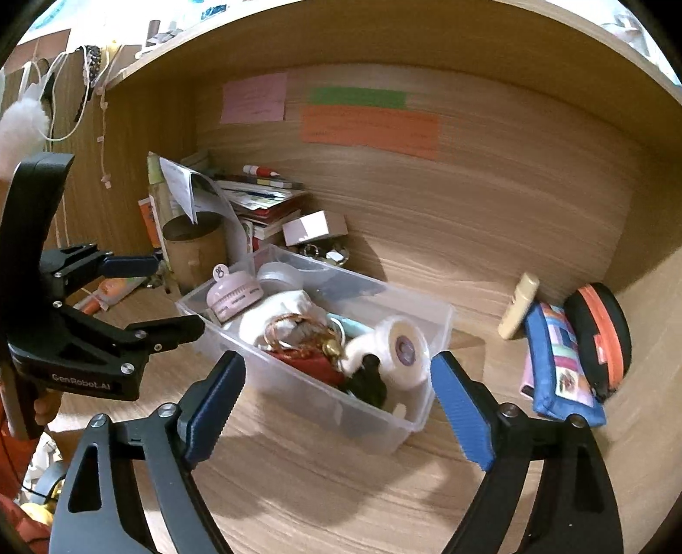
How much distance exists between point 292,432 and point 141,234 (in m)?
0.437

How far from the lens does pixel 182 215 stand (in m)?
0.349

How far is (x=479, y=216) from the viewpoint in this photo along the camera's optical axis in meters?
0.328

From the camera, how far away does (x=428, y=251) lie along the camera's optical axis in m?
0.383

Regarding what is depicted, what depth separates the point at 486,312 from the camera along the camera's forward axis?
382mm

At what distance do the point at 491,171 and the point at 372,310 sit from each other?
24.4 cm

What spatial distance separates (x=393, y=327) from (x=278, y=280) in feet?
0.498

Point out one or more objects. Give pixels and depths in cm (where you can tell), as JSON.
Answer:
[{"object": "brown lidded mug", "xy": [198, 253], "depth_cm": 30.8}, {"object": "pink round case", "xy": [232, 296], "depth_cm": 24.8}, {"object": "cream bottle", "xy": [518, 310], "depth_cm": 30.5}, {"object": "blue pouch", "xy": [562, 365]}, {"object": "tape roll", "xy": [402, 347], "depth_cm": 22.6}, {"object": "black-orange case", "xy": [601, 335]}]

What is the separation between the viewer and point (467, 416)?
74mm

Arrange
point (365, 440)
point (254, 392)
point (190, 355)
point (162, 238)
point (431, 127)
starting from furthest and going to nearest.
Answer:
point (162, 238)
point (431, 127)
point (190, 355)
point (254, 392)
point (365, 440)

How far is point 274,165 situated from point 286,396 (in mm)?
360

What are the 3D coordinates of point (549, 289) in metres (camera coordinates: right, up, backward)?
(0.319, -0.017, -0.317)

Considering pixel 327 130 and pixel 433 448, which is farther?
pixel 327 130

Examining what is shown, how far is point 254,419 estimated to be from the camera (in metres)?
0.222

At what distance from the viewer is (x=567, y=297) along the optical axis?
0.999 feet

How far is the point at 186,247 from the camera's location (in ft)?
1.009

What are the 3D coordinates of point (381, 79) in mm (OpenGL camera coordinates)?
(56, 269, -287)

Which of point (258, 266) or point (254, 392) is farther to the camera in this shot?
point (258, 266)
